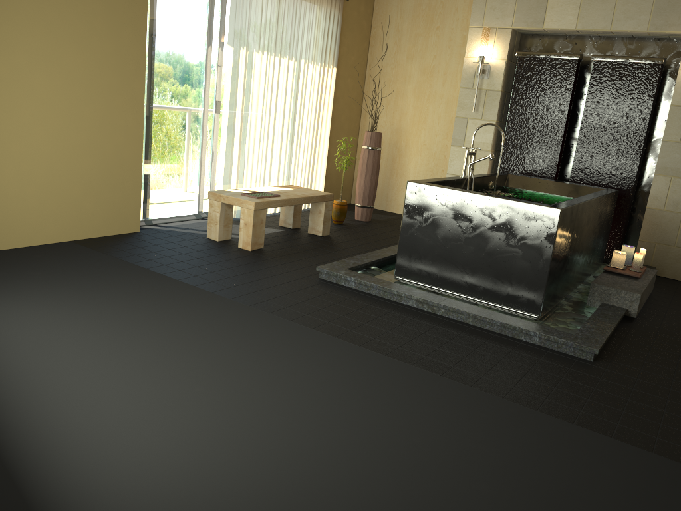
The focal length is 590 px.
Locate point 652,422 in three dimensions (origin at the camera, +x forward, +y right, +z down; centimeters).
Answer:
(263, 139, 78)

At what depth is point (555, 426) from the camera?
8.18 feet

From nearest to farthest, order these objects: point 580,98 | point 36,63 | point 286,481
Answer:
1. point 286,481
2. point 36,63
3. point 580,98

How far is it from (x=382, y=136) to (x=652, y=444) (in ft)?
17.6

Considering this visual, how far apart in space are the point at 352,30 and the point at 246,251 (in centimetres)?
343

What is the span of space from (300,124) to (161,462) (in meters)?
4.85

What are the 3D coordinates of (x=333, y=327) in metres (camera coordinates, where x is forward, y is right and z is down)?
(3.31, -0.04, 0.46)

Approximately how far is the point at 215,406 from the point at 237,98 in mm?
3785

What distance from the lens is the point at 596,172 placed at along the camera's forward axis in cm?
569

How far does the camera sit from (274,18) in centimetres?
567

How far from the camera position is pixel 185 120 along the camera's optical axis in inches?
210

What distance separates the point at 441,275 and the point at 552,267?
0.74m

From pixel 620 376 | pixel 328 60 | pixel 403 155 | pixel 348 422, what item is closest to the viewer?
pixel 348 422

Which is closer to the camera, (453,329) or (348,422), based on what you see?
(348,422)

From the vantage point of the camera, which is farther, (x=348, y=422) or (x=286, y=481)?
(x=348, y=422)

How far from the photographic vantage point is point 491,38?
6.06m

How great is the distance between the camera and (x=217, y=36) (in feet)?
17.9

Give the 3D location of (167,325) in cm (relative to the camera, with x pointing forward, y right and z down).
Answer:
(308, -90, 41)

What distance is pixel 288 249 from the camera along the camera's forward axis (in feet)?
16.1

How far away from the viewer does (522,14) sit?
19.2 feet

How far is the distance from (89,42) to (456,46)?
399 cm

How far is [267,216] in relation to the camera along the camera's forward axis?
6182 mm

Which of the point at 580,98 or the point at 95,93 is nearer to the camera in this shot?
the point at 95,93
